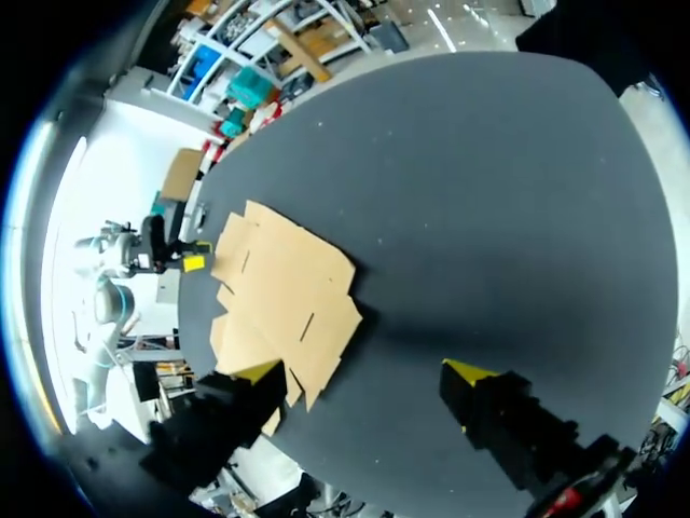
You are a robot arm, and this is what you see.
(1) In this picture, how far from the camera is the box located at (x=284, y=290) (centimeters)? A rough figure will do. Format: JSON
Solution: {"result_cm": 30}
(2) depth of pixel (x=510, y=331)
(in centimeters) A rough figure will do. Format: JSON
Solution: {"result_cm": 16}
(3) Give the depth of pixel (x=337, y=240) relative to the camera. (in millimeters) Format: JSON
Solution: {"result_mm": 267}
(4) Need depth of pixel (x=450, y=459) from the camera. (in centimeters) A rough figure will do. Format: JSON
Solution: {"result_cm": 16}
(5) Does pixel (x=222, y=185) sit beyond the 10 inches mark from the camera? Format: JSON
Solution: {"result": true}
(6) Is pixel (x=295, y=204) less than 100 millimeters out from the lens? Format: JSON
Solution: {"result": false}
